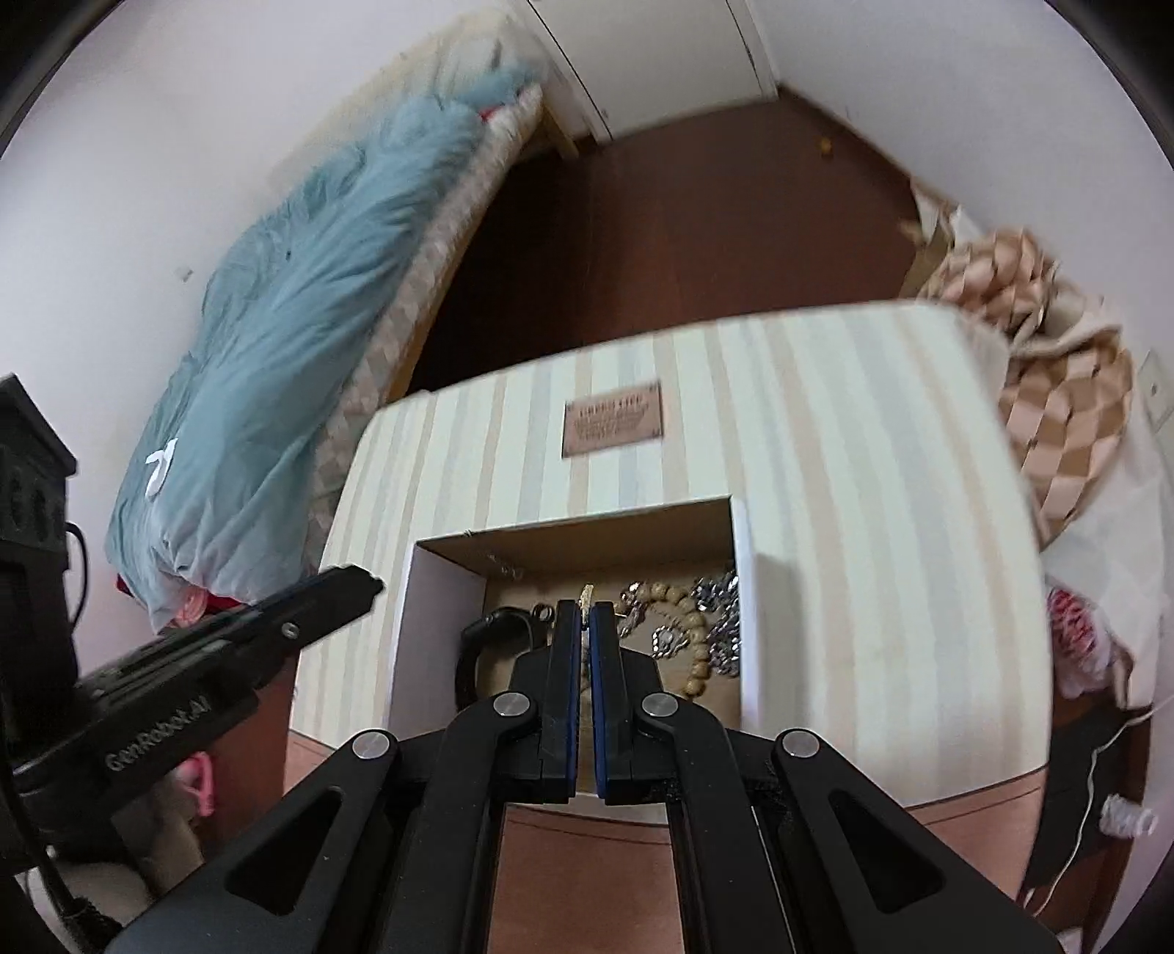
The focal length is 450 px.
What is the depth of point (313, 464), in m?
0.477
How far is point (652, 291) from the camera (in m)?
1.026
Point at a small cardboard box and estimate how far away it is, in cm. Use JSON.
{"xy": [470, 574], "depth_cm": 27.9}
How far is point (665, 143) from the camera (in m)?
1.431
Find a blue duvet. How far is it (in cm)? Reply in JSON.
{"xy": [295, 299], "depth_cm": 49.1}
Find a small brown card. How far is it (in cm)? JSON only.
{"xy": [613, 419], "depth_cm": 31.0}
